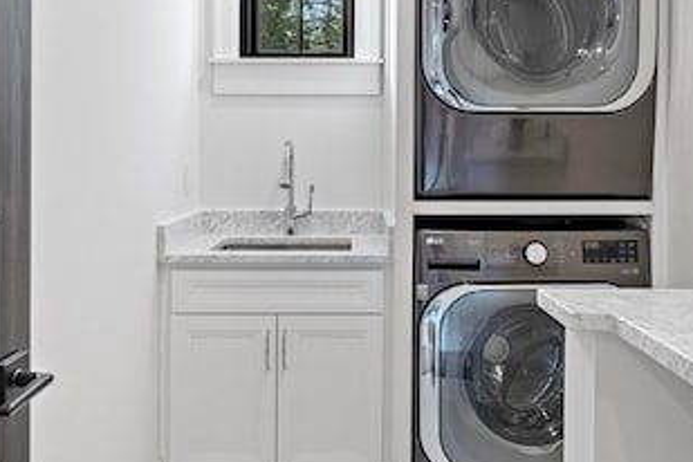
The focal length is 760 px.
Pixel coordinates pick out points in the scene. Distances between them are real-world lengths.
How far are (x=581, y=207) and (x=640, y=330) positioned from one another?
144cm

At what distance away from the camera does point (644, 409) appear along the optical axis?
1.17 metres

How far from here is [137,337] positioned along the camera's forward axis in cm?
251

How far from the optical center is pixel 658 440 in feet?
3.88

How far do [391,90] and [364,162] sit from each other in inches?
29.1

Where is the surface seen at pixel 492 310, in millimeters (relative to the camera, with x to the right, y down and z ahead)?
(460, 245, 2392)

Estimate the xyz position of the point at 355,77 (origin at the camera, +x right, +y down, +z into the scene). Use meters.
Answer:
(0.04, -0.69, 3.34)

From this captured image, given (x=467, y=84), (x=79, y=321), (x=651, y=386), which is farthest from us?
(x=467, y=84)

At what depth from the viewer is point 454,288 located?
238cm

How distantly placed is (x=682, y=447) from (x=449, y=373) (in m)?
1.27

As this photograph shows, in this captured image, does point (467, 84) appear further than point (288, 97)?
No

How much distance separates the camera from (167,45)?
9.10 ft

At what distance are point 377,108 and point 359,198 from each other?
0.41 metres

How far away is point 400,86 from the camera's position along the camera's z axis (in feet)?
7.67

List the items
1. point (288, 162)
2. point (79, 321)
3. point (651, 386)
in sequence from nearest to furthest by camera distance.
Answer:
1. point (651, 386)
2. point (79, 321)
3. point (288, 162)

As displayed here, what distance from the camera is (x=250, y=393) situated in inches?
112

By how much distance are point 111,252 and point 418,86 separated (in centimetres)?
104

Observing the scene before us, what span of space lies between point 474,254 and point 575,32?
0.78 metres

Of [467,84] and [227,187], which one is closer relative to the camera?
[467,84]

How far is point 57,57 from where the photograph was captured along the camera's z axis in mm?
1700

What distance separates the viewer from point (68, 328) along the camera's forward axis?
1.84 meters

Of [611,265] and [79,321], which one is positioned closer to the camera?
[79,321]

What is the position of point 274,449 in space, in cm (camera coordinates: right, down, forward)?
(-26, 79, 286)
